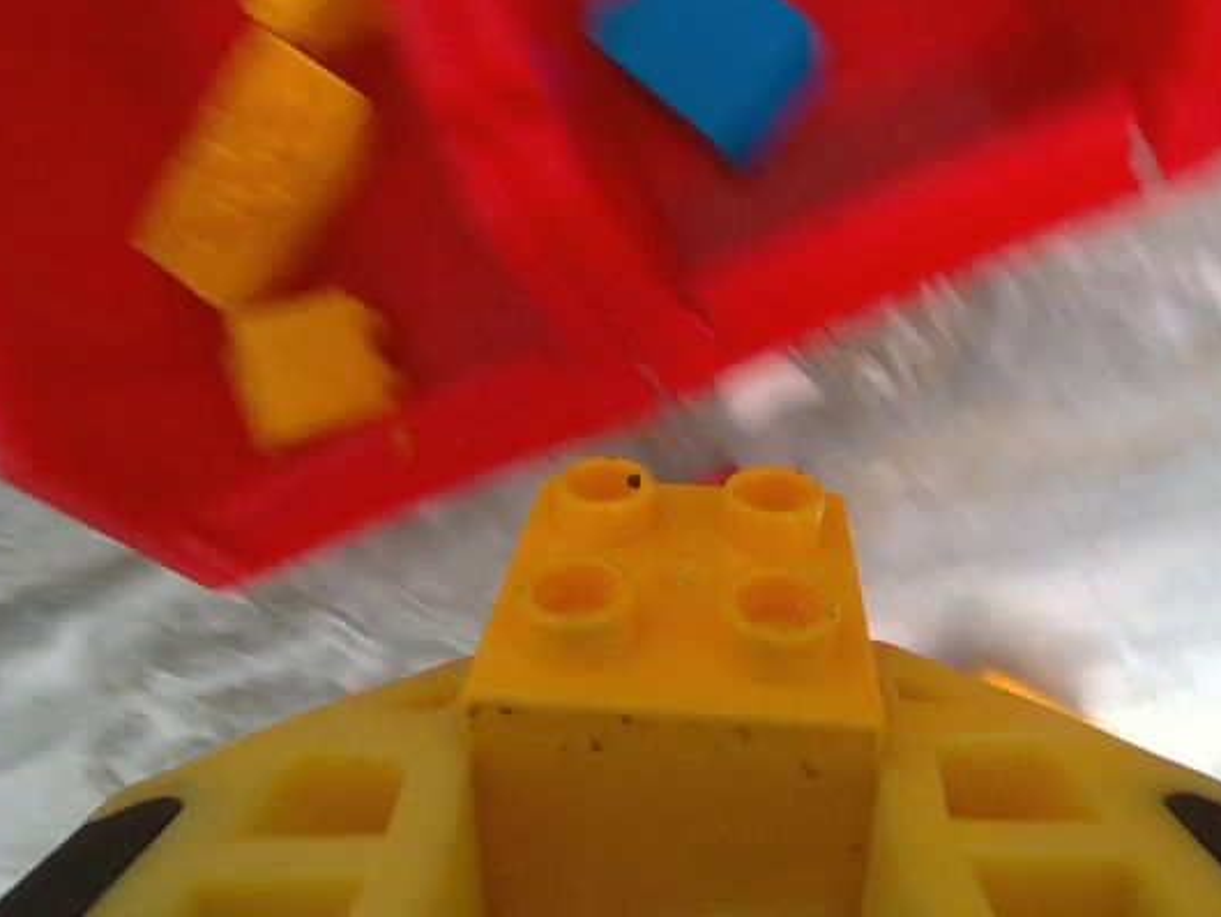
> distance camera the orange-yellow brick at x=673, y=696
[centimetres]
6.3
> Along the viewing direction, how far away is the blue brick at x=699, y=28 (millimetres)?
189
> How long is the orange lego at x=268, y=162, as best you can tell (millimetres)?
63
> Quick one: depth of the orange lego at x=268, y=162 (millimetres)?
220
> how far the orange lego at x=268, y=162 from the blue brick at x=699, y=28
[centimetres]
11.0
